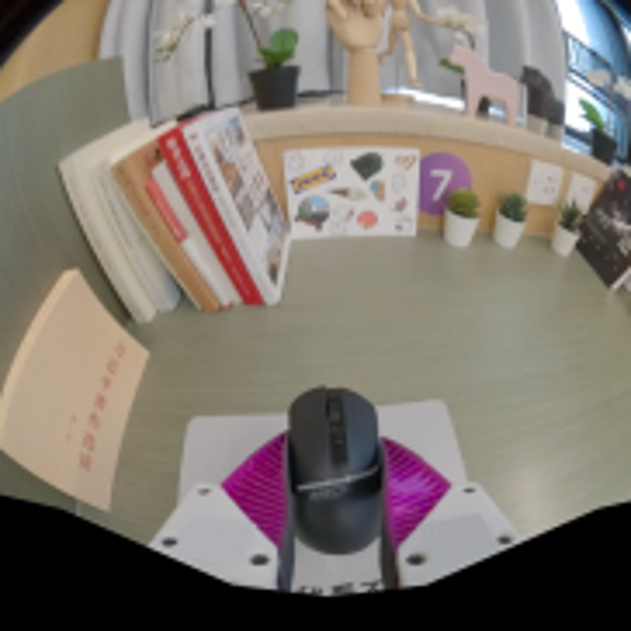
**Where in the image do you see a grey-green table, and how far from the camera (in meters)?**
x=462, y=334, 0.326 meters

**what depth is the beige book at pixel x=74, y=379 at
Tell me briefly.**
Estimated at 0.220 meters.

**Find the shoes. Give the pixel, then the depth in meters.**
The camera can't see the shoes from here.

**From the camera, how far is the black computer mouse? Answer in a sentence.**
I'd say 0.117 meters.

